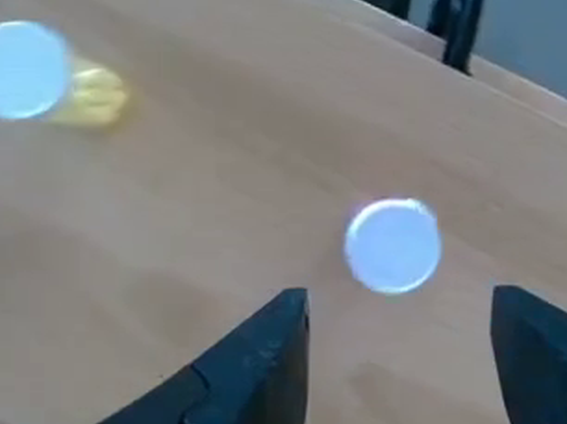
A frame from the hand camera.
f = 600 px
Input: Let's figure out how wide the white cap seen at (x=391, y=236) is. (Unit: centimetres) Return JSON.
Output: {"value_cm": 2.7}
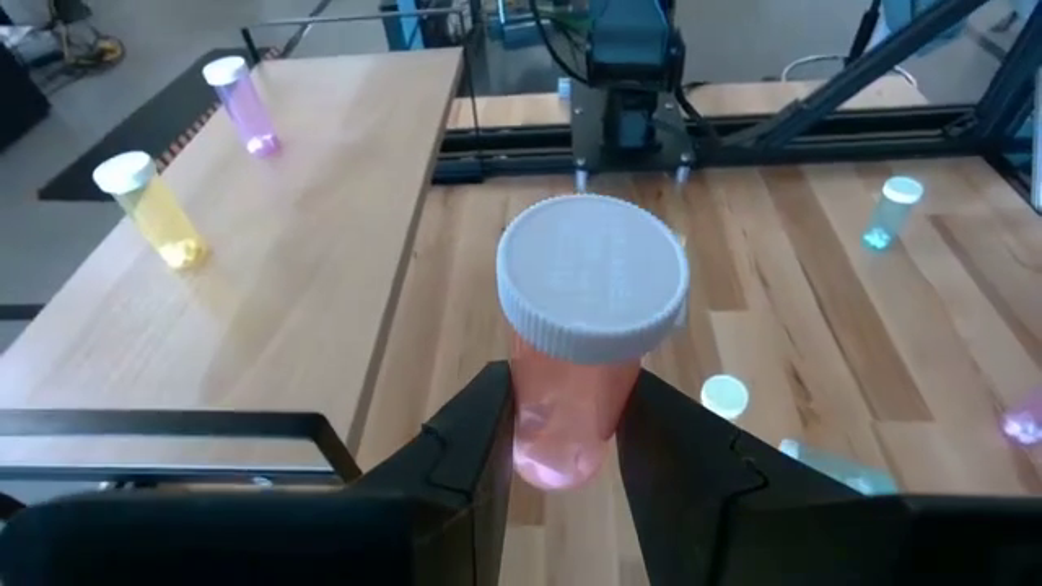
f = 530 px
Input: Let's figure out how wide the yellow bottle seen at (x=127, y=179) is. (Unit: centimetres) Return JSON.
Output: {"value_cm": 2.4}
